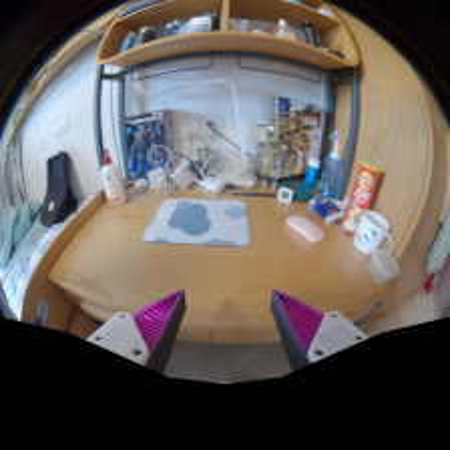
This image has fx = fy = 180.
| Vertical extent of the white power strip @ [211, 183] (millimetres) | 45 |
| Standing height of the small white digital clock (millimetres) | 37 |
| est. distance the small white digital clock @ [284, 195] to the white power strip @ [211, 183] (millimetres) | 249 |
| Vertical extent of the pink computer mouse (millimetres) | 15 |
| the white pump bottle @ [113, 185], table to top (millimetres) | 175 |
